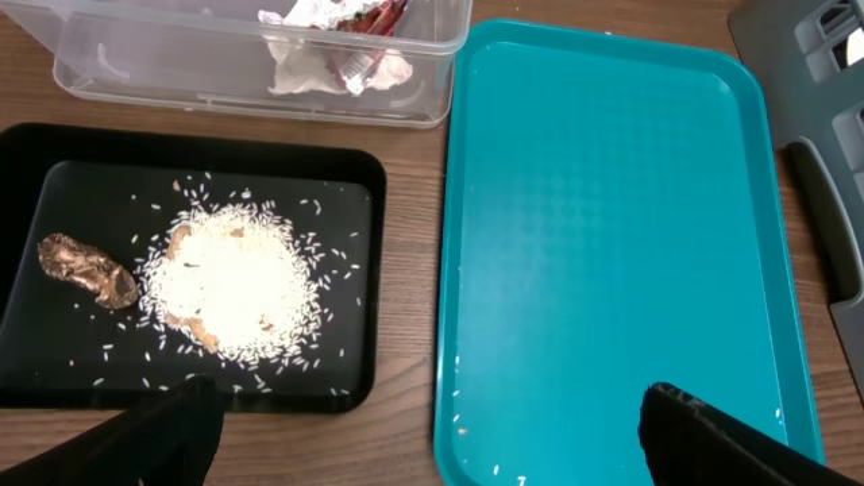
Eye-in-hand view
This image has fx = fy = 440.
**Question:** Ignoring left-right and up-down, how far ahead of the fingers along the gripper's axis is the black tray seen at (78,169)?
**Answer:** 0.251 metres or so.

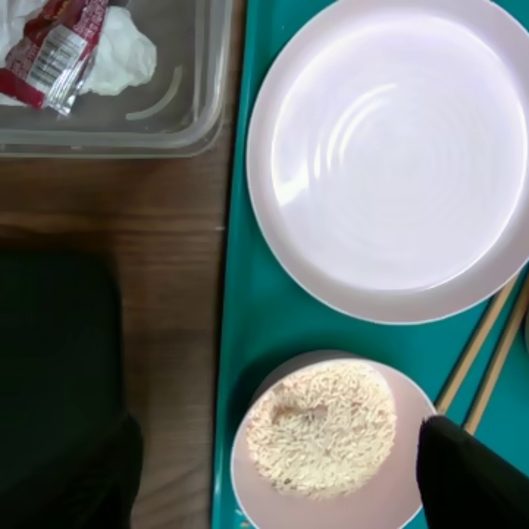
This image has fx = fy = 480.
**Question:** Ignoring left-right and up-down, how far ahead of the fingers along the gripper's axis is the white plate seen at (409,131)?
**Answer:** 0.212 metres or so.

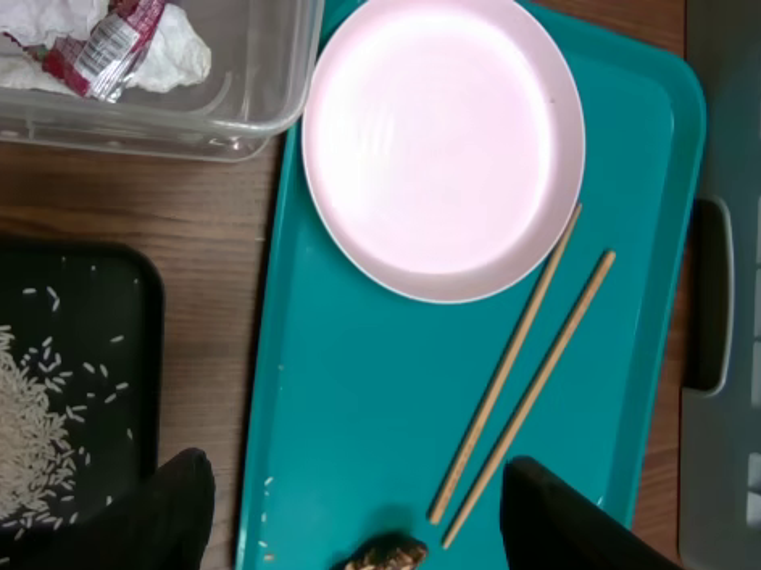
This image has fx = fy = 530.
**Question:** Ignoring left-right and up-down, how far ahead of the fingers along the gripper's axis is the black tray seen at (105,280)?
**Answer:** 0.175 metres or so.

